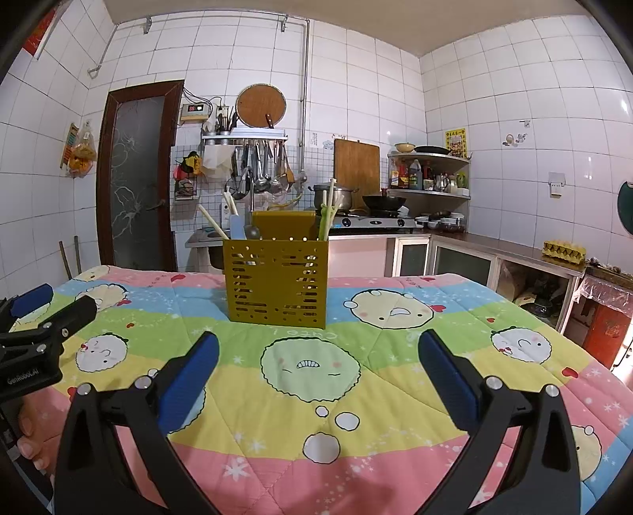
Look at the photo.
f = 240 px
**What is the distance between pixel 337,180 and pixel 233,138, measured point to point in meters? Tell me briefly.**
Roughly 0.8 metres.

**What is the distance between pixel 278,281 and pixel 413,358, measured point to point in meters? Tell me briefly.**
Roughly 0.2 metres.

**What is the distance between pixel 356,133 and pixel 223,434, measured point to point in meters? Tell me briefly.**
Roughly 2.1 metres.

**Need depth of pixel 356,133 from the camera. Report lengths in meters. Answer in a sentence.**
That's 1.8 metres.

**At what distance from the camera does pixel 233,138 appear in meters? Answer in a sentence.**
Pixel 233,138 sits about 1.4 metres away.

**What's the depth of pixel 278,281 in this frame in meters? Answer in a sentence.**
I'd say 0.3 metres.

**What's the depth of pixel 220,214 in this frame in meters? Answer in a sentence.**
I'd say 1.6 metres.

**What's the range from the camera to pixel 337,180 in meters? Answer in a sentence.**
I'd estimate 1.8 metres.

